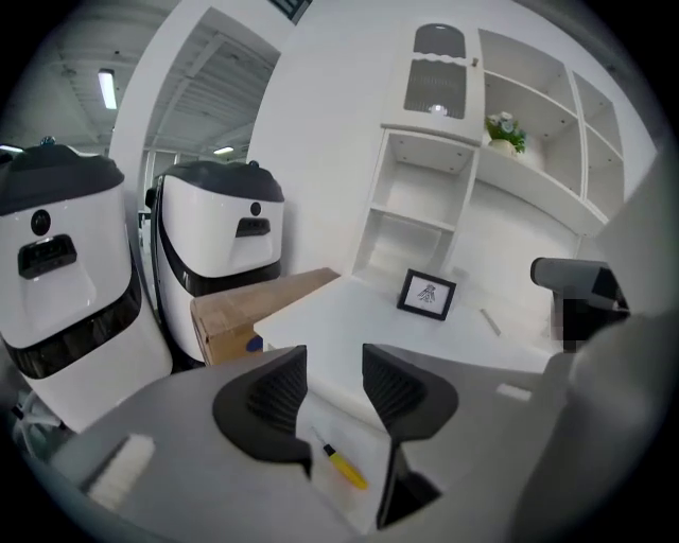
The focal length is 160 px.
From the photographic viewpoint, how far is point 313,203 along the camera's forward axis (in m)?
0.837

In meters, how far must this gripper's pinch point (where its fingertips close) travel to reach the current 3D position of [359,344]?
0.187

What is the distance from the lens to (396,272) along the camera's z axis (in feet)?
2.275

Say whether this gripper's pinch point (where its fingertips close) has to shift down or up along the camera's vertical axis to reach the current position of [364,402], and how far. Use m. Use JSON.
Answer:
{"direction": "down", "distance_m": 0.122}

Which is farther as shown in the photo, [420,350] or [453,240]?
[453,240]

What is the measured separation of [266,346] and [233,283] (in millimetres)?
408

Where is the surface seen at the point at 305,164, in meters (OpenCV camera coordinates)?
(-0.179, -0.596, 0.810)

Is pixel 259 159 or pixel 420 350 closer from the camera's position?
pixel 420 350

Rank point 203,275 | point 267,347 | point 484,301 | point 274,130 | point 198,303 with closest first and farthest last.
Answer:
point 267,347 < point 198,303 < point 203,275 < point 484,301 < point 274,130

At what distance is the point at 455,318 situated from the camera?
17.19 inches

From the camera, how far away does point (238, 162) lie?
18.65 inches

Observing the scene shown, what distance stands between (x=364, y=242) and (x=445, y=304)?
12.59 inches

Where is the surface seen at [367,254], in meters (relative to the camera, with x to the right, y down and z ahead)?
(0.128, -0.062, 0.644)

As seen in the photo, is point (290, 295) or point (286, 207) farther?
point (286, 207)

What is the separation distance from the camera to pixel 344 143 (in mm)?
680

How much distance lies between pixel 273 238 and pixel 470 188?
2.483 feet

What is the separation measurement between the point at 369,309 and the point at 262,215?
0.545m

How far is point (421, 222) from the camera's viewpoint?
433mm

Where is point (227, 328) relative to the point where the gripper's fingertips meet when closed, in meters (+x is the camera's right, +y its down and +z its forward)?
(-0.258, 0.083, 0.204)

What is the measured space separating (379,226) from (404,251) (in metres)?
0.158

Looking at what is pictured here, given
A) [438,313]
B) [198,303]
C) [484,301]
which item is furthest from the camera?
[484,301]

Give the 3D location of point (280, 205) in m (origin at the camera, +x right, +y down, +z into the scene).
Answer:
(-0.263, -0.302, 0.703)

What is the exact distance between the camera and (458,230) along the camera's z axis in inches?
14.36

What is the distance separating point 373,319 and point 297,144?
1023mm

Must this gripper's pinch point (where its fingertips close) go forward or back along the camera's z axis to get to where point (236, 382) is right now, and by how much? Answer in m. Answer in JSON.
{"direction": "back", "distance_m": 0.060}

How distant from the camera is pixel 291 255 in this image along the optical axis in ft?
3.238

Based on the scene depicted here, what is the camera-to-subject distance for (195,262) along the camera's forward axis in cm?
43.5
